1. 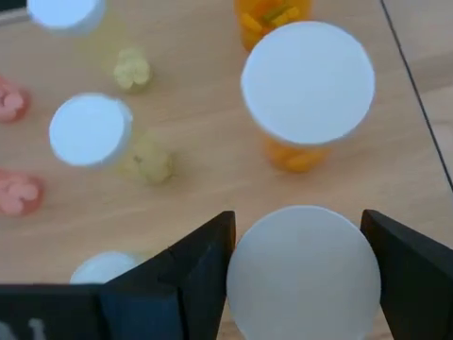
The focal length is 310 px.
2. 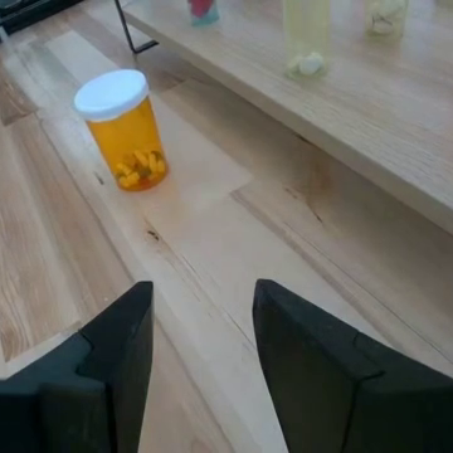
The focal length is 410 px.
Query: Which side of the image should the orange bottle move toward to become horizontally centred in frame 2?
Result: right
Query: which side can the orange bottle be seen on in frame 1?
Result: left
